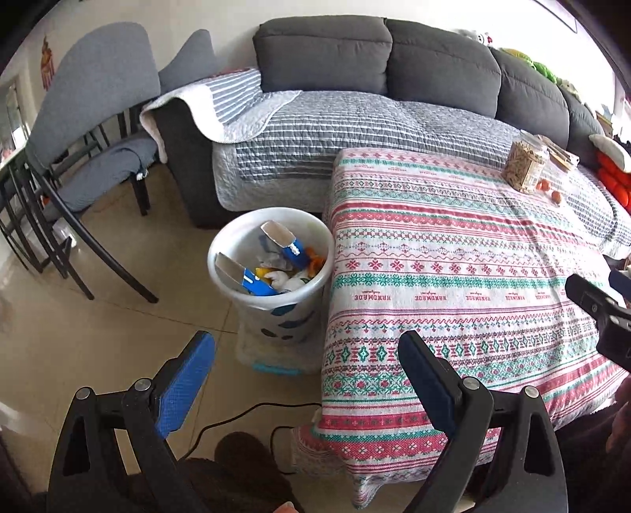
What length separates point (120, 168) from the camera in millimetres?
475

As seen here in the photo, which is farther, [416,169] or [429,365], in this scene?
[416,169]

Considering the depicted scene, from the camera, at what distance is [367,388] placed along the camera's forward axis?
21.3 cm

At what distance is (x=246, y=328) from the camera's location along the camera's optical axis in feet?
1.585

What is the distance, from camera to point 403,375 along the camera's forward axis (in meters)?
0.218

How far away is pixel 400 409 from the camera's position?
0.195m

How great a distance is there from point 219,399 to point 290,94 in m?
1.079

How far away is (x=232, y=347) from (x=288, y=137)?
0.589m

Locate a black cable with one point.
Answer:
(236, 418)

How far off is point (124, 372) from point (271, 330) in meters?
0.574

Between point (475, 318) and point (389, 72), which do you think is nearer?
point (475, 318)

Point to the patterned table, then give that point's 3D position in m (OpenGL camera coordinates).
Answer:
(454, 276), at (0.204, -0.015, -0.296)

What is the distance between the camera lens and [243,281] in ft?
0.988

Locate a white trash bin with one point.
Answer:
[225, 253]

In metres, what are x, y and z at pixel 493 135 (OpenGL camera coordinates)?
(0.637, 0.448, -0.560)

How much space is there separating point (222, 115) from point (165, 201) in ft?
2.332

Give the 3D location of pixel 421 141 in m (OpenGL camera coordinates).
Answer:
(0.305, 0.339, -0.543)

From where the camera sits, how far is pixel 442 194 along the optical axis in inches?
16.83

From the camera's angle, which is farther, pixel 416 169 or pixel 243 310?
pixel 416 169

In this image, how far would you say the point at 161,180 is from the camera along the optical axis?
1.285 m
